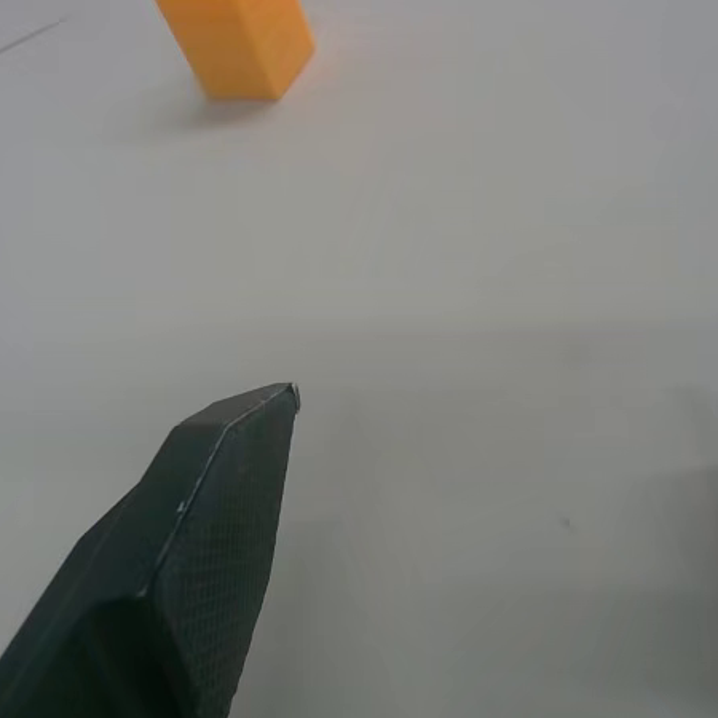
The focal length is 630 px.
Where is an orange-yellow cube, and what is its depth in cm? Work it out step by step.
Position in the image: (236, 31)
Endpoints: (174, 35), (311, 35)
Size in pixels = 311 − 174 = 137 px
Physical size ≈ 4.6 cm
Depth = focal length × physical size ÷ size in pixels = 630 × 4.6 ÷ 137 = 21.2 cm
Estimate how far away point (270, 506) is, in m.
0.09
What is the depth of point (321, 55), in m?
0.23
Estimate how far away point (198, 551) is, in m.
0.06
